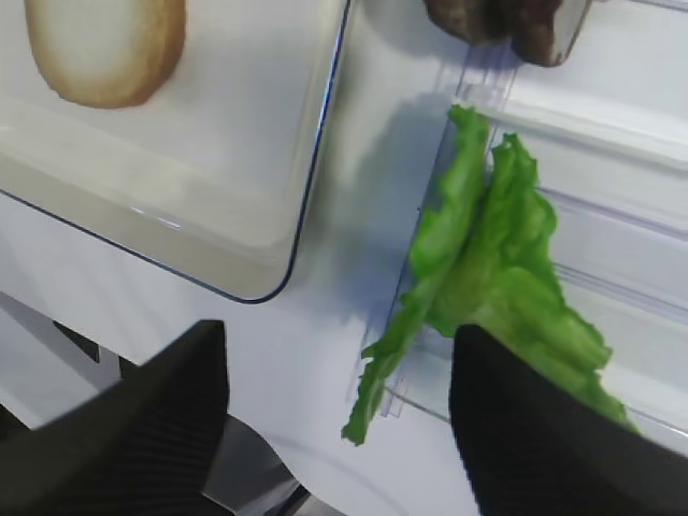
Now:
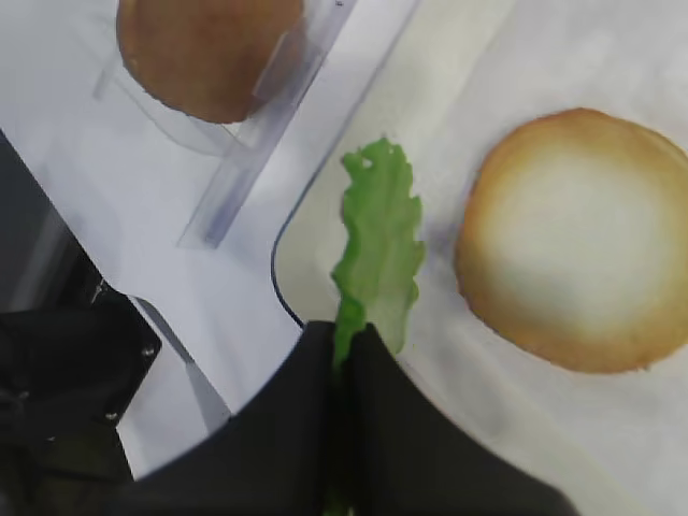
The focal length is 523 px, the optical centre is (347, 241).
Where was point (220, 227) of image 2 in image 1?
out of view
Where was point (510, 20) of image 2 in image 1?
out of view
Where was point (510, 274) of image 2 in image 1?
[64, 54]
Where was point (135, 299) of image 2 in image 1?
out of view
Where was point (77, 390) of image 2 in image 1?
out of view
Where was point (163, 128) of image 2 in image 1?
out of view
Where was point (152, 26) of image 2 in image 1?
out of view
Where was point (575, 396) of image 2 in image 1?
[160, 127]
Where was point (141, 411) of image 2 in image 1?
out of view
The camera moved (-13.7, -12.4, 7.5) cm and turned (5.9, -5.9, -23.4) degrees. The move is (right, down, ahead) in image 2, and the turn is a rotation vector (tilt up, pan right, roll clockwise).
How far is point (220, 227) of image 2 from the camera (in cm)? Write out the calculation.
In image 1: out of view, so can't triangulate
Depth ≈ 33.8 cm
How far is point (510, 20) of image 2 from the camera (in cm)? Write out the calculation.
In image 1: out of view, so can't triangulate
Depth ≈ 23.3 cm
